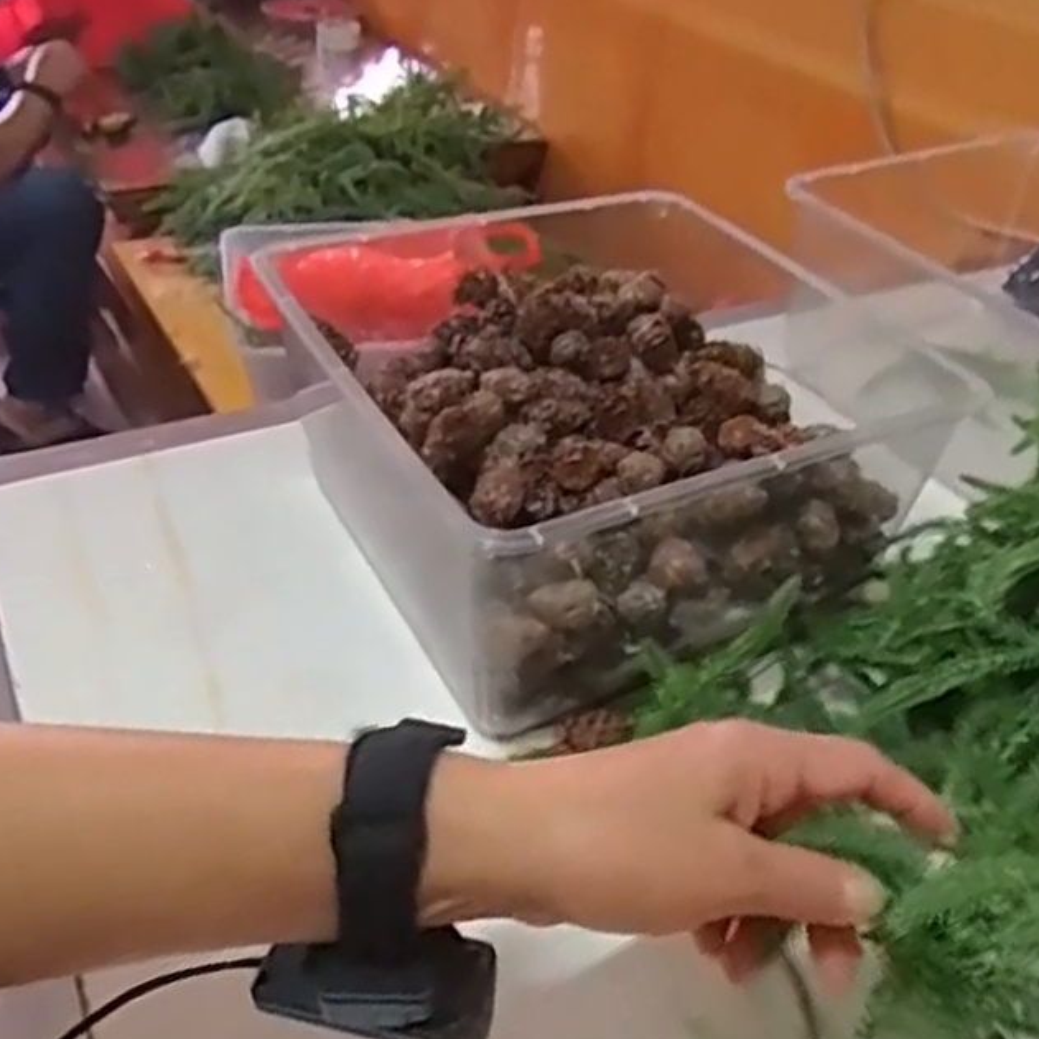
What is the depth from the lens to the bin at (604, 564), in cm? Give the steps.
Opposite edges: (408, 629), (967, 370)
Physical size across the line of sight ≈ 34.2 cm
Apparent size = √((967 - 408)² + (629 - 370)²) = 616 px
Focal length ≈ 1040 px
Depth = focal length × physical size / apparent size = 1040 × 34.2 / 616 = 57.7 cm
